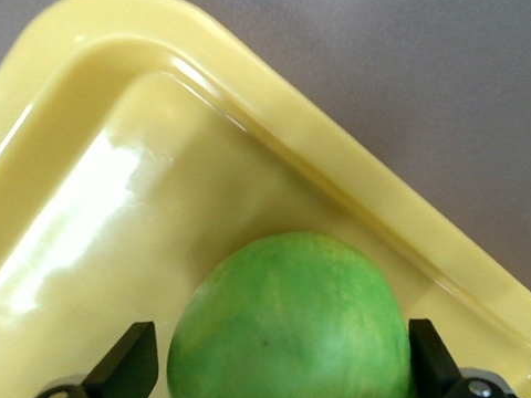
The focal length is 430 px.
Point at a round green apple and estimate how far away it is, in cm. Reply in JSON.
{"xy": [290, 345], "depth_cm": 11.0}
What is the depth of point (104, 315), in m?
0.162
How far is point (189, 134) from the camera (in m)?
0.142
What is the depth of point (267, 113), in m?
0.115
